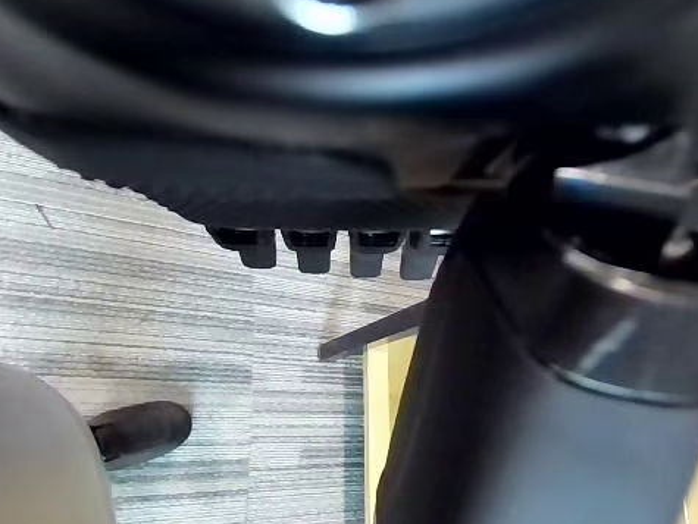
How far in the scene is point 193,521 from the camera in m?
0.486

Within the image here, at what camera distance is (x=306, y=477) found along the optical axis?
0.555m

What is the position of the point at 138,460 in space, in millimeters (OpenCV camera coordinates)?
(-233, 219, 460)

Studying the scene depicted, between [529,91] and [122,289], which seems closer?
[529,91]

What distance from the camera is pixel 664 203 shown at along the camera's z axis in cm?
4.5

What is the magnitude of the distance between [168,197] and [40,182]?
22.60 inches

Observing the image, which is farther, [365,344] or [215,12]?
[365,344]

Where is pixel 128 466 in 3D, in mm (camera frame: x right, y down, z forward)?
(-244, 225, 458)

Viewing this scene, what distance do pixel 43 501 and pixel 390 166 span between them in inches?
4.90

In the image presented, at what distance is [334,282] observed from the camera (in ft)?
2.149

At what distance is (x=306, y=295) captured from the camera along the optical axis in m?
0.631

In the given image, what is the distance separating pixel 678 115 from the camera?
4.5cm

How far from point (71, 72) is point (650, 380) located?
6.3cm

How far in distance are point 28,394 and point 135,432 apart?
1.273 feet

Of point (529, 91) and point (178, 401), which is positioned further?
point (178, 401)

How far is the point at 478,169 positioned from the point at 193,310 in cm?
55.3

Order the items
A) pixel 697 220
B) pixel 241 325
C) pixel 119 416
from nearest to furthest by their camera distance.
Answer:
1. pixel 697 220
2. pixel 119 416
3. pixel 241 325

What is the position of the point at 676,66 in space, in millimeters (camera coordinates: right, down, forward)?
(30, -17, 42)

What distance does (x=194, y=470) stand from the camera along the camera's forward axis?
0.503m

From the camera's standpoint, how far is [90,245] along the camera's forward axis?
529 millimetres

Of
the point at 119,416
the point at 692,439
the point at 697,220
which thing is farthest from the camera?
the point at 119,416

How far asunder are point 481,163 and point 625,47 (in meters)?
0.016

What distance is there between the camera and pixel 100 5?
1.65 inches
